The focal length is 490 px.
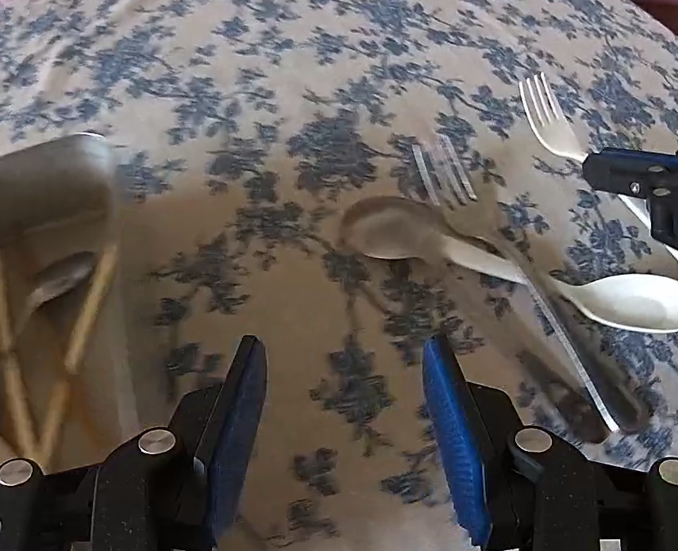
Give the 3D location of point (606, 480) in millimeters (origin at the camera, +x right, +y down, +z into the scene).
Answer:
(44, 35, 68)

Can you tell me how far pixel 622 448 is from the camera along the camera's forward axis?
176 mm

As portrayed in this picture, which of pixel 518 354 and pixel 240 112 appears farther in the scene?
pixel 240 112

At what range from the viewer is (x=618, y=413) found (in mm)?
184

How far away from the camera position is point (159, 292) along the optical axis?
8.66 inches

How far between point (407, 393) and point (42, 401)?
0.161 m

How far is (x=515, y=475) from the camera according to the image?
0.072 metres

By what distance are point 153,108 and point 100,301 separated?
15.2 cm

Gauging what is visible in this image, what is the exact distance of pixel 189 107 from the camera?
0.300m

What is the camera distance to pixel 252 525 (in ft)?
0.537

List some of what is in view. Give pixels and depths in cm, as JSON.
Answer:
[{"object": "white spoon", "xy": [633, 302], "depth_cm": 20.4}]

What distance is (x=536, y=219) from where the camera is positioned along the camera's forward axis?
0.246 metres

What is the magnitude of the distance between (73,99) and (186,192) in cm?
14.7

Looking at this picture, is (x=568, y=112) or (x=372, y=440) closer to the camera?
(x=372, y=440)

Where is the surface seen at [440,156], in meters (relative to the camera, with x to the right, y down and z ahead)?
(0.059, -0.069, 0.273)

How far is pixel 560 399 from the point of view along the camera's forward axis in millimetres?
190

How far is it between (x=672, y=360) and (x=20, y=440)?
11.82 inches

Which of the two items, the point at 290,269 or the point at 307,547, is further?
the point at 290,269
